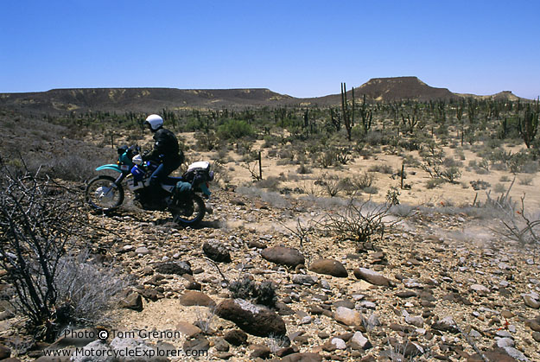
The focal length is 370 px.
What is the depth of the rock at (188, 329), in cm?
285.4
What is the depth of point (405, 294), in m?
3.949
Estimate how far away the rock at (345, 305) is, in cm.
365.2
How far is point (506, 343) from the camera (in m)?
3.191
